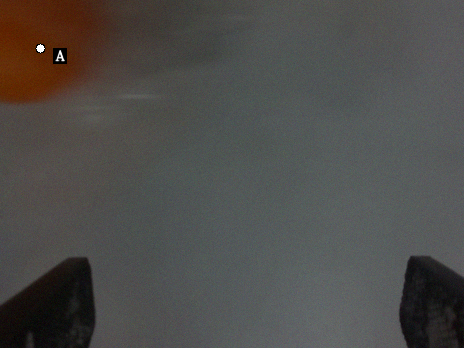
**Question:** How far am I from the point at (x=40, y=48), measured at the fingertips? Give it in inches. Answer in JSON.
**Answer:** {"answer_in": 5.7}

